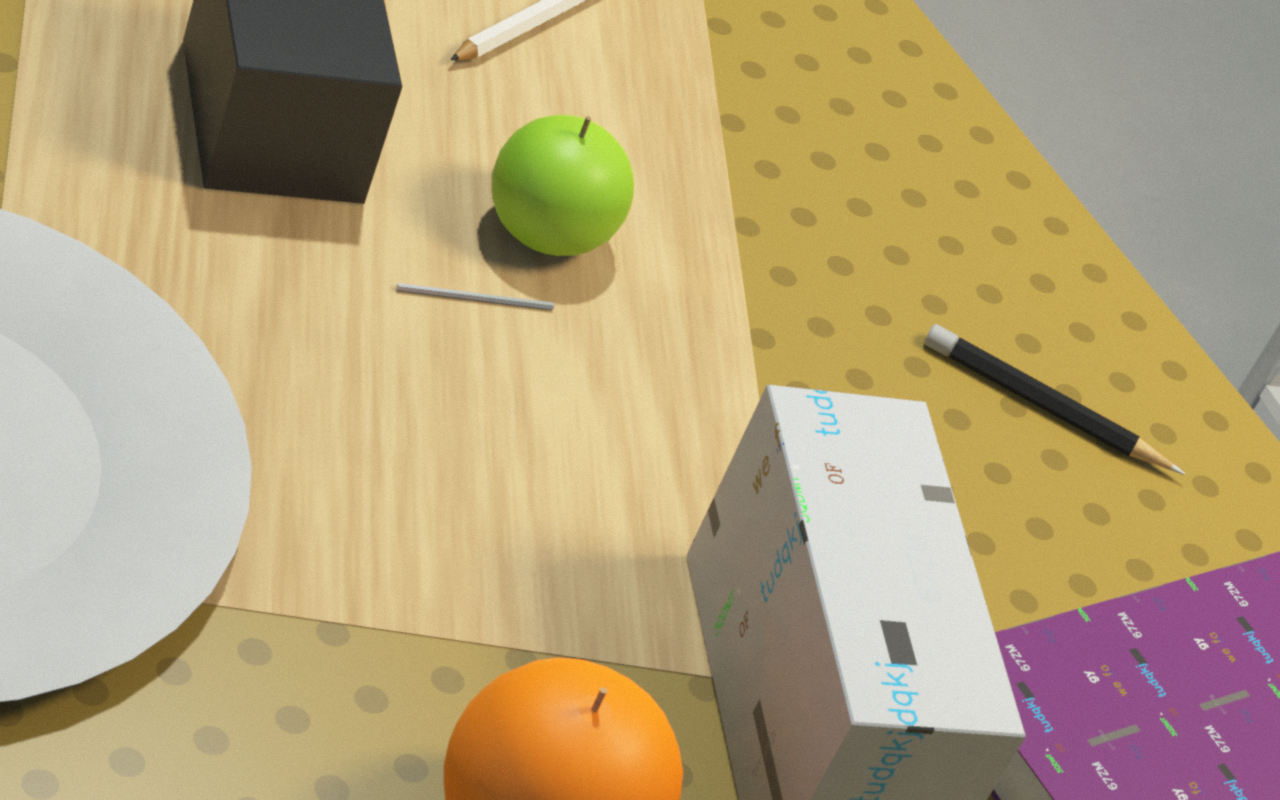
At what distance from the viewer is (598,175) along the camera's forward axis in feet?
4.087

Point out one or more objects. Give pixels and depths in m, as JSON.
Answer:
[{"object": "pencil", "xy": [1044, 397], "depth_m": 1.302}]

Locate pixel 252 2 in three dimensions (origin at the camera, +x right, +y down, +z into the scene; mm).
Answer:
(-157, -162, 1230)

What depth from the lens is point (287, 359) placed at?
1188 mm

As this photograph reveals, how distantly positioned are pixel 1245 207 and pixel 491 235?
177.6 cm

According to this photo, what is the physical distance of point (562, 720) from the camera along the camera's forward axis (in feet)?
3.288

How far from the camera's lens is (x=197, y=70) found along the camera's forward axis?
1270mm

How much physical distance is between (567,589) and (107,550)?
0.580ft

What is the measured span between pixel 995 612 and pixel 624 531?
155mm

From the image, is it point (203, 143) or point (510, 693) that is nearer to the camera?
point (510, 693)

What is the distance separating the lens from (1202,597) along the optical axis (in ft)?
3.977

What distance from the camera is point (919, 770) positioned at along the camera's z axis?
1.033 meters

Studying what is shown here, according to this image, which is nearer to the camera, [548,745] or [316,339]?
[548,745]

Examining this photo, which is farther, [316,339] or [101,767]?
[316,339]

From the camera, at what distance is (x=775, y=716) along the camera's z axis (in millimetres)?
1073

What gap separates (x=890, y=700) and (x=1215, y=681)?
21.3cm

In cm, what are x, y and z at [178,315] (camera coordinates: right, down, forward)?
(-17.8, -3.3, 116.6)

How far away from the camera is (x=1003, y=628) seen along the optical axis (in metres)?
1.206
